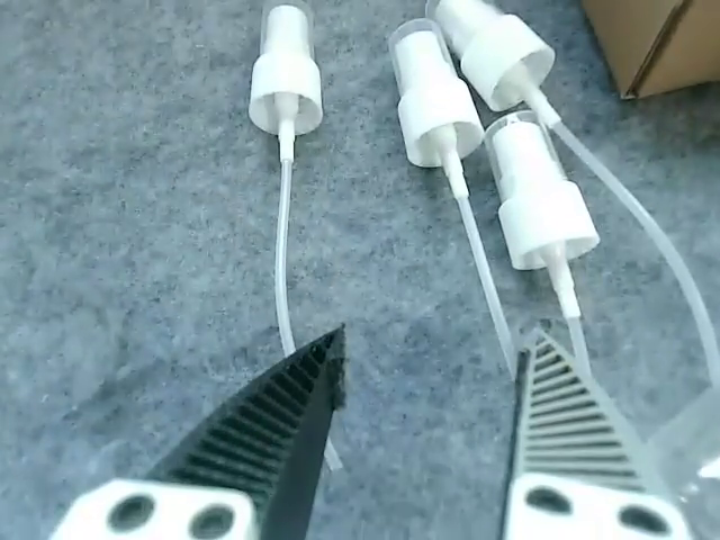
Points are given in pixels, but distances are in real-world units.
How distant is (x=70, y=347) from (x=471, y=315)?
0.13m

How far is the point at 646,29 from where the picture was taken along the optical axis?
0.14 metres

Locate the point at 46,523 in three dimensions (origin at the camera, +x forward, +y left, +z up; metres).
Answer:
(0.146, 0.089, -0.074)

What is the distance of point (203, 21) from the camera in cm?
19.8

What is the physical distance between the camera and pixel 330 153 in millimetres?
172

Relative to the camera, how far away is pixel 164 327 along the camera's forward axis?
0.524 ft

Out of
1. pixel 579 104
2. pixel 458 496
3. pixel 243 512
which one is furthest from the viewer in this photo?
pixel 579 104

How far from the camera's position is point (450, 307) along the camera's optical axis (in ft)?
0.49

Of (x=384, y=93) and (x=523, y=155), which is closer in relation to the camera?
(x=523, y=155)

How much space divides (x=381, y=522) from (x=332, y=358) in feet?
0.16

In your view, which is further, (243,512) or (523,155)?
(523,155)

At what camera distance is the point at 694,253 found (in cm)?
14.4

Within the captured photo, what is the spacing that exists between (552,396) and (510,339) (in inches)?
1.86

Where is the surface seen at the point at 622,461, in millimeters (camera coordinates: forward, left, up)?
(82, -43, -31)

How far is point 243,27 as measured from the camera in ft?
0.64

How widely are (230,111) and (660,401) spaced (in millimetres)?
162

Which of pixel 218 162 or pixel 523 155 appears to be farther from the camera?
pixel 218 162

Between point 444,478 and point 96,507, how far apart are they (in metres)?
0.09

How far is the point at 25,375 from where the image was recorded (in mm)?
161

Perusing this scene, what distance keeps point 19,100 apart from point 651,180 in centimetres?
22.7

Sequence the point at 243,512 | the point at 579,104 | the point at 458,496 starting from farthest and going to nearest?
the point at 579,104 → the point at 458,496 → the point at 243,512

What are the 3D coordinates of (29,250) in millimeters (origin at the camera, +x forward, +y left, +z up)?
(176, 113, 6)

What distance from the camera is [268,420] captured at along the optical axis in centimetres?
9.9
